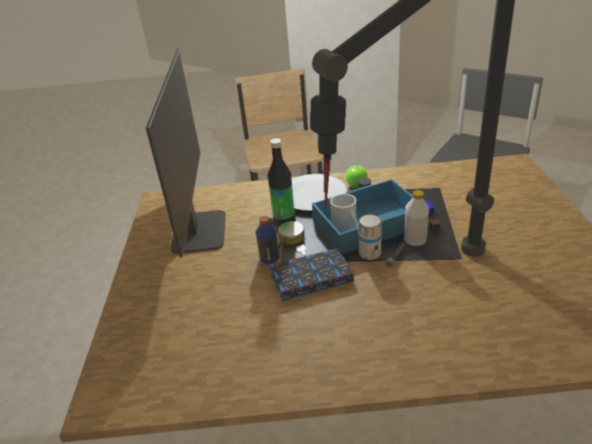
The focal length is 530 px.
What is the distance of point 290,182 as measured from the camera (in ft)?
5.406

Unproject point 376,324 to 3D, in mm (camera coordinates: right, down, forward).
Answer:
(205, 262, 1350)

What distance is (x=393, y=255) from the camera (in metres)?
1.537

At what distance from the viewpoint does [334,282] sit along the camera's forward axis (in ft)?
4.808

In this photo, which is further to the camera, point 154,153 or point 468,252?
point 468,252

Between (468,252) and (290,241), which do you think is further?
(290,241)

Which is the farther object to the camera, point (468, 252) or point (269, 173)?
point (269, 173)

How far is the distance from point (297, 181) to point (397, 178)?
36.7 cm

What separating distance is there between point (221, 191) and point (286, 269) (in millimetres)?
578

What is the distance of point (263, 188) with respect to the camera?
195.3 cm

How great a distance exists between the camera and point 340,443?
205.1cm

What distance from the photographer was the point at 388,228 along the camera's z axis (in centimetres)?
161.4

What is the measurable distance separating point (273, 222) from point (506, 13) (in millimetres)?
826

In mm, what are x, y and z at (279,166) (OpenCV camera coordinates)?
(-50, -169, 1610)

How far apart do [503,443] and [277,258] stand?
119.0 centimetres

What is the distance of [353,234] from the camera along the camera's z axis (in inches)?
61.77

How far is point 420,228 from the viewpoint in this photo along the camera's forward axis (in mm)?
1559
